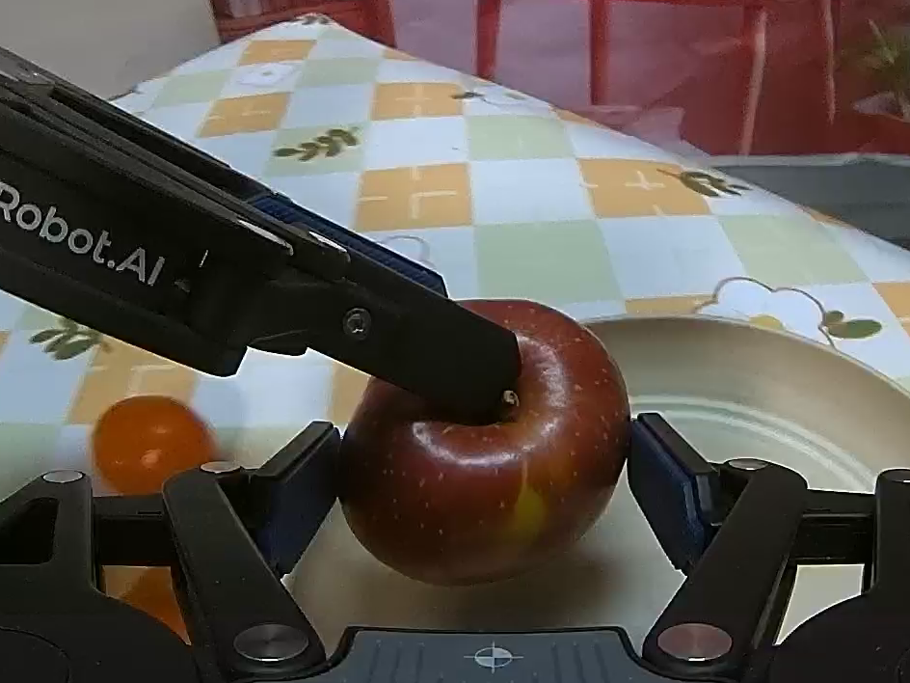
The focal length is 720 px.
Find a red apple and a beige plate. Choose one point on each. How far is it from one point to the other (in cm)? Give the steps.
Red apple: at (450, 500), depth ≈ 12.9 cm
Beige plate: at (745, 391), depth ≈ 21.4 cm
Offset across the image ≈ 8.9 cm
Depth offset = 21.4 - 12.9 = 8.5 cm
Straight-line distance = √(offset across the image² + depth offset²) = √(8.9² + 8.5²) = 12.3 cm
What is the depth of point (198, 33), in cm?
109.1
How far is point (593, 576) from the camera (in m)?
0.18
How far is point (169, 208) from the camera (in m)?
0.08
